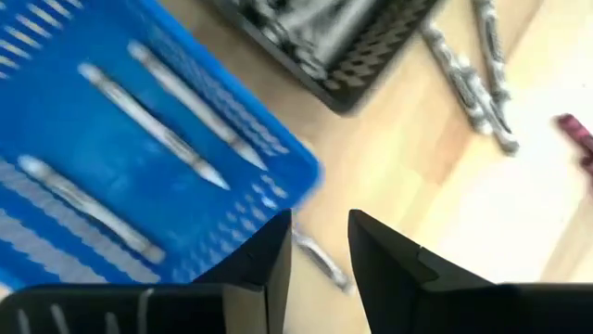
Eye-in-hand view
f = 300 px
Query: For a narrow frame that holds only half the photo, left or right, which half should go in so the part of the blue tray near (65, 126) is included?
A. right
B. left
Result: B.
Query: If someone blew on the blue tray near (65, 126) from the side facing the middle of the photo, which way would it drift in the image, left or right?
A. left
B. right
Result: A.
